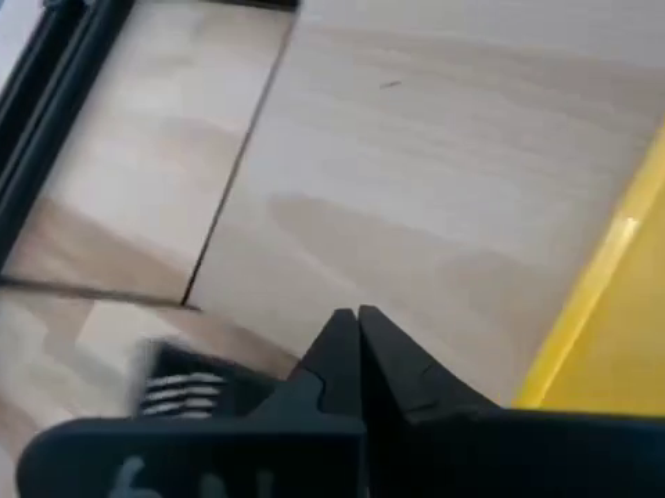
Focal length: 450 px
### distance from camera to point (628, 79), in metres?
Point (628, 79) has a depth from the camera of 0.177 m.

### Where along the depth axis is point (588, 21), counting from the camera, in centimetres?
The camera sees point (588, 21) at a depth of 18.6 cm.

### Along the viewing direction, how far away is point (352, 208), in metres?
From the viewpoint of this photo, point (352, 208) is 0.205 m away.

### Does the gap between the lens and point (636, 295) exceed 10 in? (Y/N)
N.

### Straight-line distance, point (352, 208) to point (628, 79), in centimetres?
Going straight from point (352, 208) to point (628, 79) covers 11.7 cm.

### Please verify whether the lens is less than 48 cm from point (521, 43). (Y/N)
Y.

